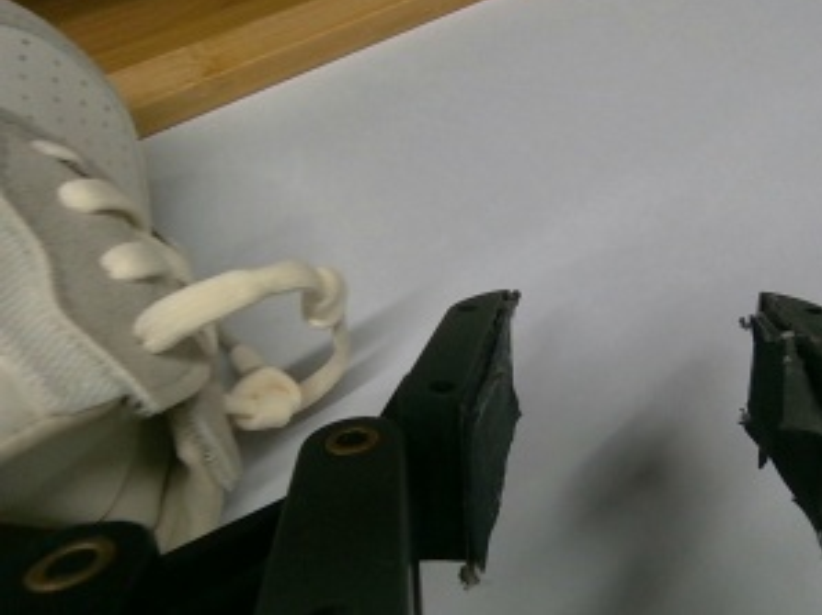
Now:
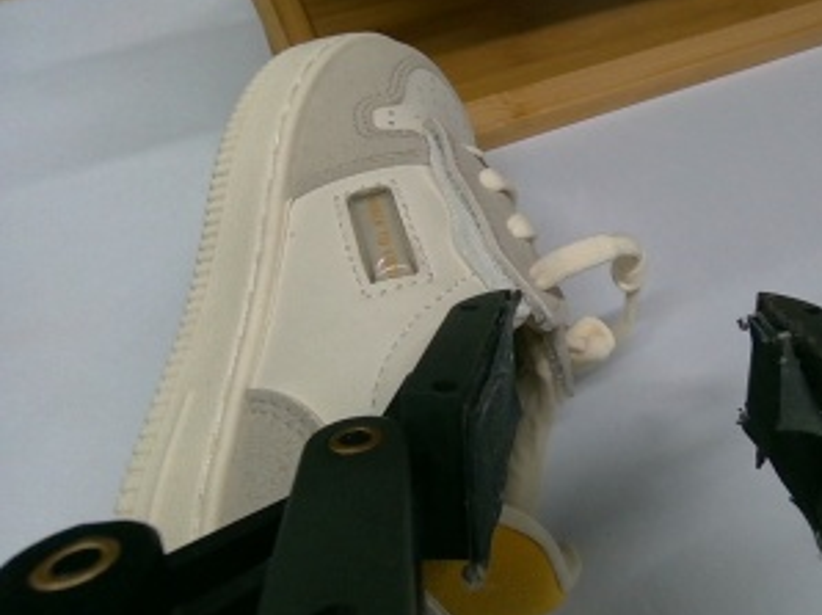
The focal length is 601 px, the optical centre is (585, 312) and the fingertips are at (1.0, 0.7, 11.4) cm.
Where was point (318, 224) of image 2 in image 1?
out of view
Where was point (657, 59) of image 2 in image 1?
out of view
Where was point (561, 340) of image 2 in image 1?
[213, 409]
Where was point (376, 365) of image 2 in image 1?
out of view
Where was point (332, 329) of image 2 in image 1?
out of view
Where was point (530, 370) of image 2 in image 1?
[173, 456]
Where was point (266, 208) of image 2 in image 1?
out of view
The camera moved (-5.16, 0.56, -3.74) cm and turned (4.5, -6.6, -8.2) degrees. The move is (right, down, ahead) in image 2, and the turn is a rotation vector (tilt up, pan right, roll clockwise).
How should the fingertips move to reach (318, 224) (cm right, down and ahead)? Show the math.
Match in image 1: out of view, so can't triangulate
Depth by eye ≈ 13.3 cm
Right of the camera = (x - centre x) * depth / focal length = (318 - 585) * 13.3 / 601 = -5.9 cm
Down from the camera = (y - centre y) * depth / focal length = (224 - 312) * 13.3 / 601 = -1.9 cm
Offset = (right, down, depth) - fingertips = (-5.9, -1.9, 13.3) - (1.0, 0.7, 11.4) = (-6.9, -2.6, 1.9) cm
Between the fingers? no
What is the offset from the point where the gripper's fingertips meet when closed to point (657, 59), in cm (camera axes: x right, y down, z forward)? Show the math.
Match in image 1: out of view, so can't triangulate
Depth by eye ≈ 25.2 cm
Right of the camera = (x - centre x) * depth / focal length = (657 - 585) * 25.2 / 601 = 3.0 cm
Down from the camera = (y - centre y) * depth / focal length = (59 - 312) * 25.2 / 601 = -10.6 cm
Offset = (right, down, depth) - fingertips = (3.0, -10.6, 25.2) - (1.0, 0.7, 11.4) = (2.0, -11.3, 13.8) cm
Between the fingers? no
